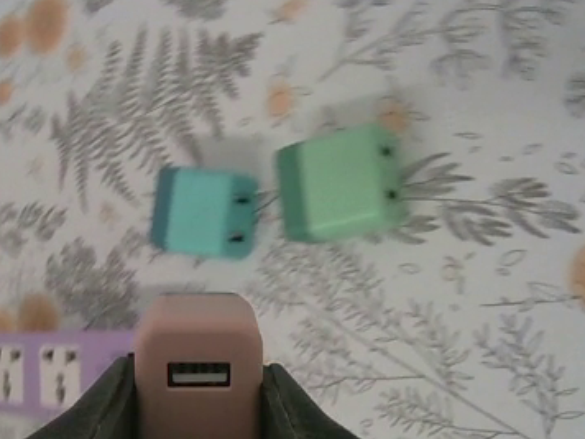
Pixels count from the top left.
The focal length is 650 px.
Q1. How far should the jaws open to grab the teal plug located at <202, 207>?
A: 2.0 in
B: 6.6 in
C: 12.1 in
D: 3.6 in
A1. A

Q2. Which of the teal plug located at <202, 207> and the purple power strip located at <35, 375> is at the greater distance from the camera?
A: the teal plug
B: the purple power strip
A2. B

